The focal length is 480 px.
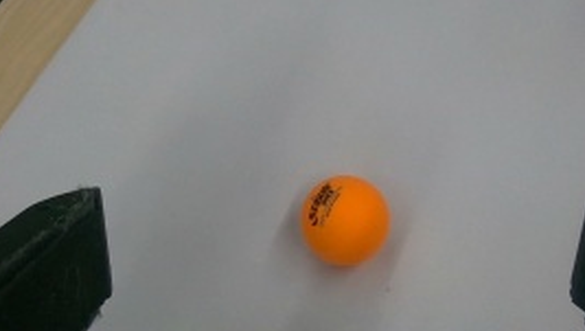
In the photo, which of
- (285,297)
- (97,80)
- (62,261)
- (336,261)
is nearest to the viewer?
(62,261)

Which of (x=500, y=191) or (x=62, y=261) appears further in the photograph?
(x=500, y=191)

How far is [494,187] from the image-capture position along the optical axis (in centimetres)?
24.1

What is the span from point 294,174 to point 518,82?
0.444 ft

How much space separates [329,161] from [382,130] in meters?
0.034

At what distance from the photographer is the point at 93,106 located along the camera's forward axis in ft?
0.991

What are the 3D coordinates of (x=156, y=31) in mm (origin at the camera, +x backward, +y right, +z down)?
(-322, -91, -90)

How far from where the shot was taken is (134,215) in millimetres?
265

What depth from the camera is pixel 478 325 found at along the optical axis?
0.214 meters

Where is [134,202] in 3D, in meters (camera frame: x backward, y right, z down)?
(-0.268, -0.089, 0.021)

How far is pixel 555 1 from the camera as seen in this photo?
0.934ft

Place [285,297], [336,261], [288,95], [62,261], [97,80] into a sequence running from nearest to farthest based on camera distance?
[62,261] < [336,261] < [285,297] < [288,95] < [97,80]

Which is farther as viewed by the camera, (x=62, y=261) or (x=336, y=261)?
(x=336, y=261)

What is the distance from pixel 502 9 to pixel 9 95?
13.00 inches

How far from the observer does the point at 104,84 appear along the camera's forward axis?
308 mm

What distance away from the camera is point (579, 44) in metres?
0.269

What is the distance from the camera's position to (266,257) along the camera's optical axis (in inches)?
9.56

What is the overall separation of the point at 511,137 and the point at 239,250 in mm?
156

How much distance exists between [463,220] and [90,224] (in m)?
0.197

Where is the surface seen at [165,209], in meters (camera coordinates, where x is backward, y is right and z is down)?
(-0.263, -0.070, 0.024)

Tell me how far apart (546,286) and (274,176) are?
144mm

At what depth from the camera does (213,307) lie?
0.236 m
